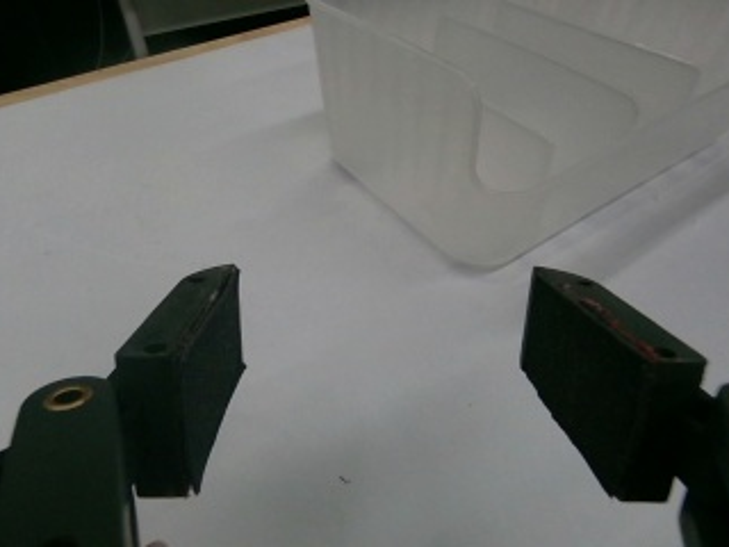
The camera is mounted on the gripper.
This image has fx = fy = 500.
**Check whether the distance from the camera to point (468, 110) is below 10 cm. (yes/no)**
no

**Check whether the distance from the camera to point (333, 477) is below 30 cm. (yes/no)**
yes

**Check whether the distance from the camera to point (570, 33) is below 10 cm. (yes/no)**
no

**Check whether the distance from the camera to point (274, 178) is below 53 cm. (yes/no)**
yes

**Check whether the distance from the camera to point (702, 463) is below 20 cm. (yes/no)**
yes

**Check whether the distance from the camera to point (183, 169) is below 10 cm. (yes/no)**
no

**What depth would a depth sensor at the camera report for point (550, 493)? No need to be exact.**
around 16 cm

